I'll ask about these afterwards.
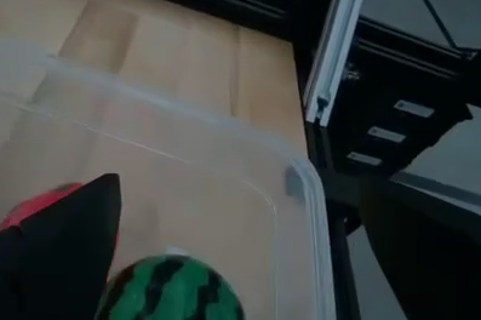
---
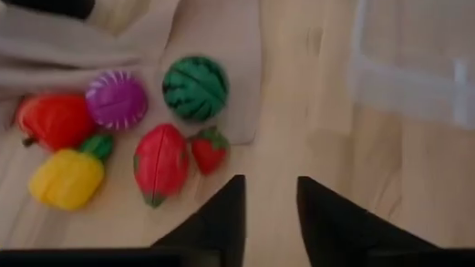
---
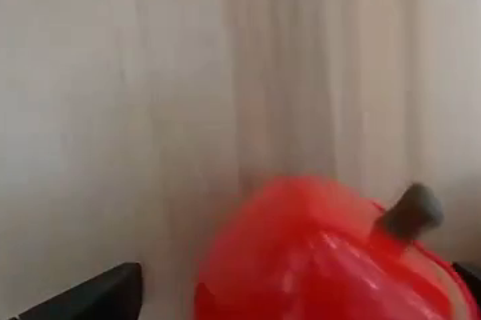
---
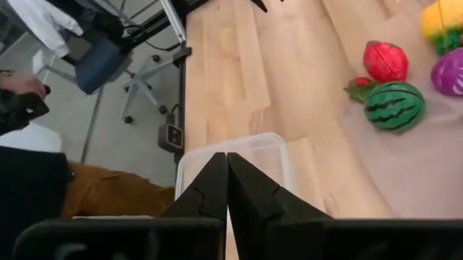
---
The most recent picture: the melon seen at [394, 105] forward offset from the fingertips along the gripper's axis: 7.7 inches
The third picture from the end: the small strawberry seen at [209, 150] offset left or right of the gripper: 1.7 inches to the left
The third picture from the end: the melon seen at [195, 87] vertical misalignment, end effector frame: 0.5 inches up
